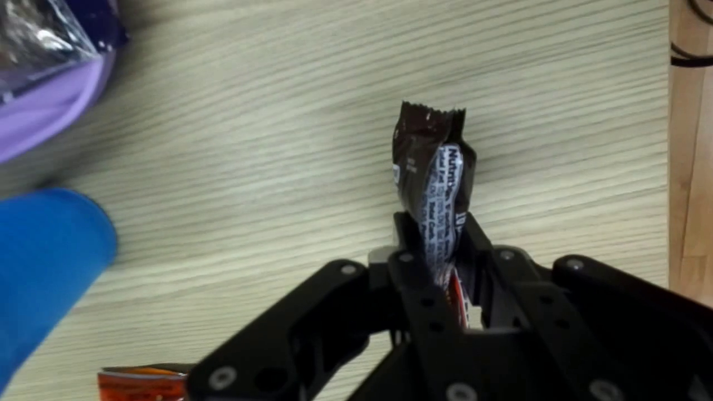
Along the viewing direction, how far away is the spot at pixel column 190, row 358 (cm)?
26.4 centimetres.
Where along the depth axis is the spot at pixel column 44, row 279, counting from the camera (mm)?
174 millimetres.
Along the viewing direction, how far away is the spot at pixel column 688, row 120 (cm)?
90.0 centimetres.
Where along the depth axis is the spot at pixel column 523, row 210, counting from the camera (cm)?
22.0 centimetres.
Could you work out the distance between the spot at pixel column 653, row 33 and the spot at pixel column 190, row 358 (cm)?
31.2 centimetres.
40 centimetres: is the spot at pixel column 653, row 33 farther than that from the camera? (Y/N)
N.
